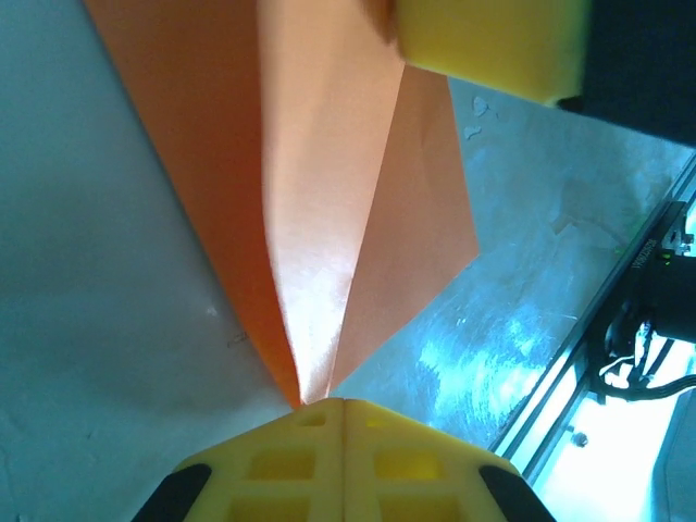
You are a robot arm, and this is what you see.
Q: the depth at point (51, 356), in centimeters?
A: 7.6 centimeters
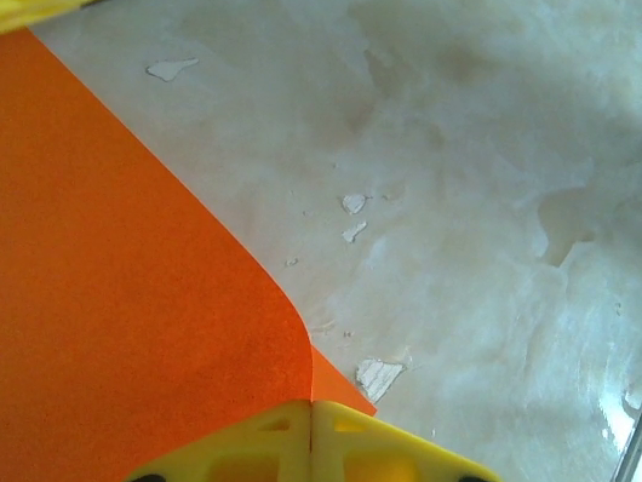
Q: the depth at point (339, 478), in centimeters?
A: 6.3 centimeters
